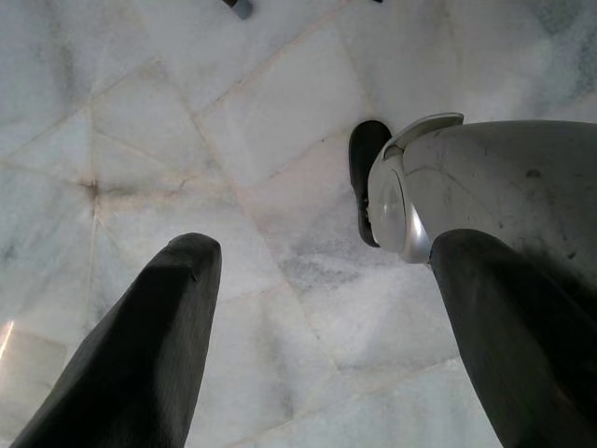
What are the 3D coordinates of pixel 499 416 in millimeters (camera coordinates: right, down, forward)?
(39, 38, 73)

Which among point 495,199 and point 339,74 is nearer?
point 495,199

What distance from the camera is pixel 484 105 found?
21.59 inches

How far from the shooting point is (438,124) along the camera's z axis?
0.969ft

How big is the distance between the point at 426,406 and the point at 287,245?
38.3cm

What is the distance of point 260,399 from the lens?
27.39 inches

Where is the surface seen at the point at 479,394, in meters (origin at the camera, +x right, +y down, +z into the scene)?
(0.038, 0.038, 0.081)

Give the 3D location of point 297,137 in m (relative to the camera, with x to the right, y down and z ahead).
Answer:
(-0.009, -0.130, 0.583)

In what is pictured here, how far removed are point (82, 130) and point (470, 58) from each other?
0.612 metres

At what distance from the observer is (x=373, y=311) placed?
0.635m

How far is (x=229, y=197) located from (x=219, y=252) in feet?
1.722

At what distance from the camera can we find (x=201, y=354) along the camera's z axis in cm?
8.0

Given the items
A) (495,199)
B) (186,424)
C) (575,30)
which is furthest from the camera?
(575,30)

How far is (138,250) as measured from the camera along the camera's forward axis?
649 millimetres

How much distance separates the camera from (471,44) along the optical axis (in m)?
0.532

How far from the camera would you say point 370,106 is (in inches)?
22.14

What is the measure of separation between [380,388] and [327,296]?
19.9 centimetres

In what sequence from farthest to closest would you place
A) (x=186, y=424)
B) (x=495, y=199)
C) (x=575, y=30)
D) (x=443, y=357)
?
1. (x=443, y=357)
2. (x=575, y=30)
3. (x=495, y=199)
4. (x=186, y=424)

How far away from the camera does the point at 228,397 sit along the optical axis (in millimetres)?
702

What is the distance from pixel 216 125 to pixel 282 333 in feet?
1.210

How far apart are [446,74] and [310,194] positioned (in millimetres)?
267

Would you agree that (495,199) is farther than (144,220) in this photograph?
No

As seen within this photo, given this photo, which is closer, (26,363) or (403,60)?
(403,60)
